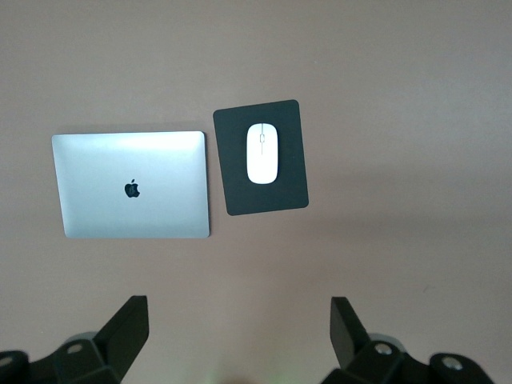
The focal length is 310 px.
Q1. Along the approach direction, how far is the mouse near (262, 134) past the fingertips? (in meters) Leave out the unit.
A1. 0.427

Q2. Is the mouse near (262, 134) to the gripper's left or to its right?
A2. right

